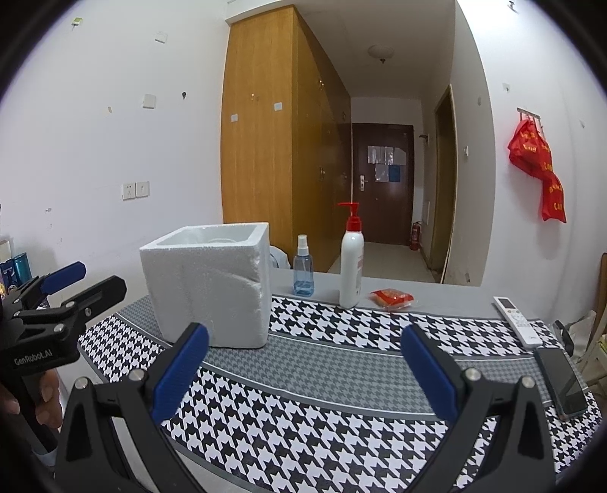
The image puts the spot at pixel (391,437) at a depth of 17.6 centimetres.
The direct distance between the spot at pixel (120,313) and the spot at pixel (317,308) works out to 44.1 centimetres.
The spot at pixel (496,269) appears at a camera distance of 104.7 centimetres.
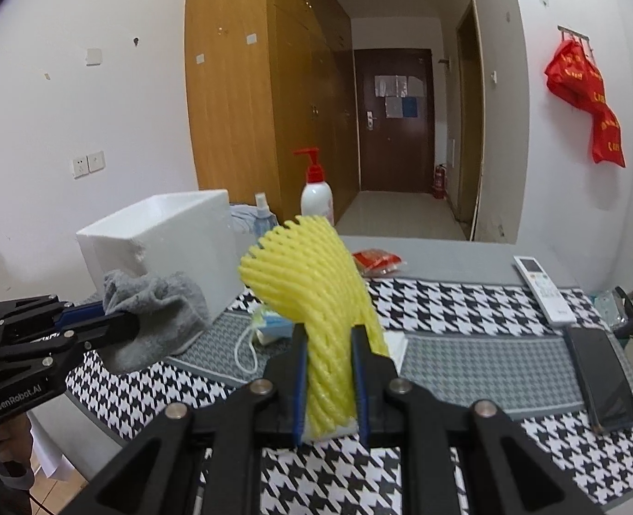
The image puts the spot at pixel (339,185) at a depth of 283.1 centimetres.
The direct distance between the spot at pixel (435,51) and the spot at pixel (339,185) works out to 234.5 centimetres.
The spot at pixel (174,413) appears at a camera distance of 6.5 centimetres.
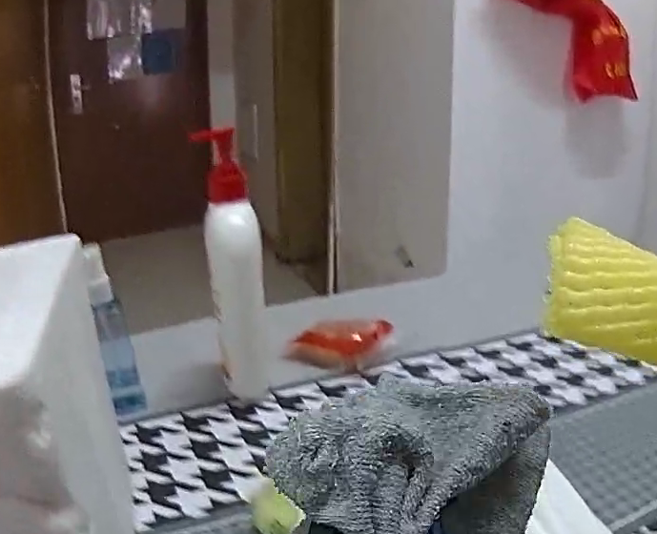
The image puts the spot at pixel (14,185) at a depth of 213.7 centimetres.
The direct distance between the spot at pixel (447,366) and the spot at pixel (14,185) works out to 220.2 centimetres.
The spot at pixel (447,366) appears at a camera distance of 47.4 centimetres.
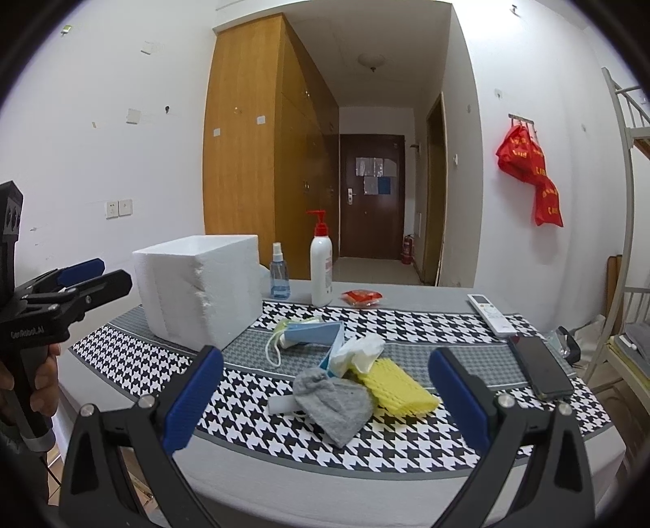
The image puts the spot at pixel (328,84) at a depth of 256.8 centimetres.
The direct distance between the spot at pixel (328,84) and the spot at pixel (135,183) works out to 277.5 centimetres.
The spot at pixel (498,174) appears at a camera distance of 108.2 centimetres.
